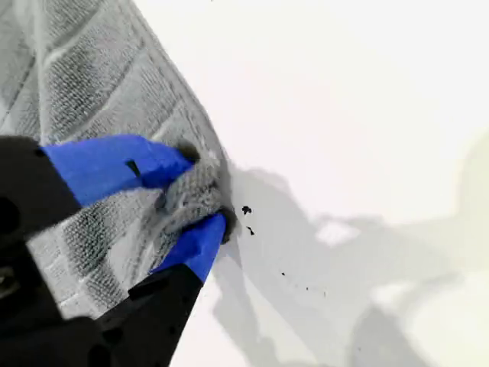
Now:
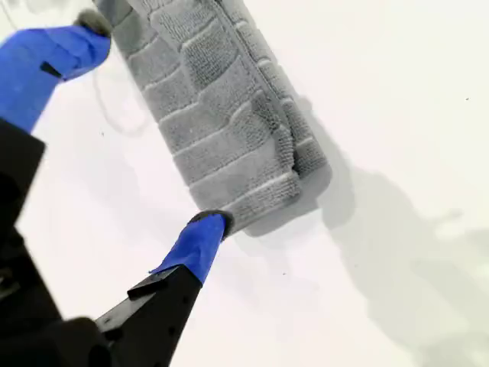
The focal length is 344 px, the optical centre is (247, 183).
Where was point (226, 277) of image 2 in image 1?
out of view
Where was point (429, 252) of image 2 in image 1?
out of view
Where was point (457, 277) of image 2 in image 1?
out of view
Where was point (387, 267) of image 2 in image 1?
out of view
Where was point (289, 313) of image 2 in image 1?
out of view
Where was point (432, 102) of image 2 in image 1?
hidden
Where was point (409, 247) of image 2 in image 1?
out of view
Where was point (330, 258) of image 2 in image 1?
out of view
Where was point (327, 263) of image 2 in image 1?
out of view
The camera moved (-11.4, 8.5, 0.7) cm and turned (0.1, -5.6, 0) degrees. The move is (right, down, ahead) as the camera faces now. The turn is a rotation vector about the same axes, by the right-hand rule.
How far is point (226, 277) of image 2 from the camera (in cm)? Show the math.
Match in image 1: out of view, so can't triangulate
Depth ≈ 22.0 cm
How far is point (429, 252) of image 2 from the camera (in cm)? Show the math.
Match in image 1: out of view, so can't triangulate
Depth ≈ 16.3 cm
